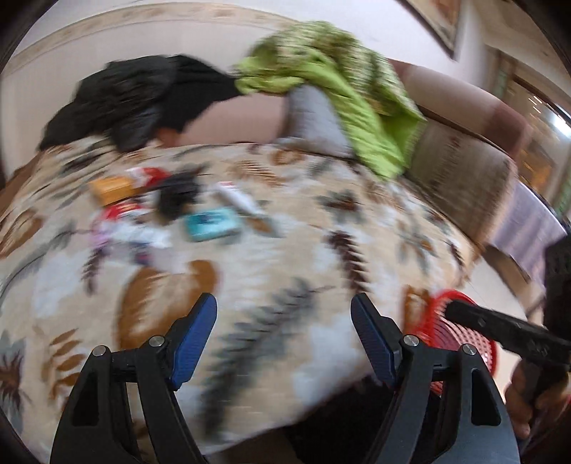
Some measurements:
[request] How far away does point (362, 133) sit from the point where this was shot in cm?
[reply] around 71.0 centimeters
[request] Ranking point (366, 262) and point (256, 311) by distance from the camera, which comes out farther?
[reply] point (366, 262)
[request] please estimate depth for point (413, 88)
(Unit: cm)
[reply] around 66.3 centimeters
[request] Point (254, 163) and point (428, 191): which of them is farther from the lens?
[reply] point (428, 191)
[request] From where this photo was taken, how far away is point (165, 331) in cm?
[reply] around 18.9 centimeters
[request] How far does point (413, 88) sit from point (366, 262) in cm?
[reply] around 86.8 centimeters
